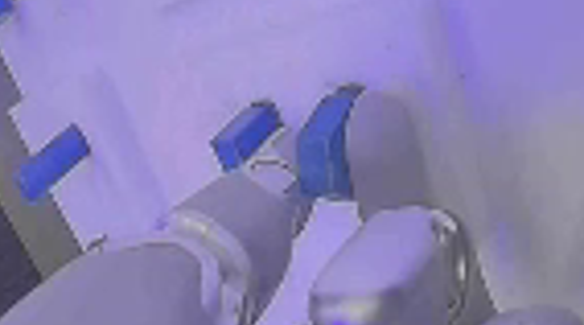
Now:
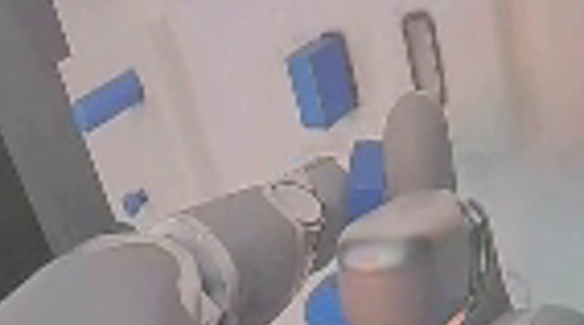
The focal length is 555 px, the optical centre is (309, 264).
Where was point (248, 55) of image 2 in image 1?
[184, 112]
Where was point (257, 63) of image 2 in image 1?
[193, 122]
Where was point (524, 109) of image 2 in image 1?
[484, 188]
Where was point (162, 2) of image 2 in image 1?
[94, 52]
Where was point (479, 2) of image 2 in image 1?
[421, 77]
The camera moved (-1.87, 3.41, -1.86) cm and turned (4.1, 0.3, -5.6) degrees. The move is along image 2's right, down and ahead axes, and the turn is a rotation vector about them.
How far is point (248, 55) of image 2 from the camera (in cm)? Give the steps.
Same point in image 1: (184, 112)
Lens distortion: too large to triangulate
Depth ≈ 22.4 cm
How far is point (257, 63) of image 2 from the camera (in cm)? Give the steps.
Same point in image 1: (193, 122)
Lens distortion: too large to triangulate
Depth ≈ 22.2 cm
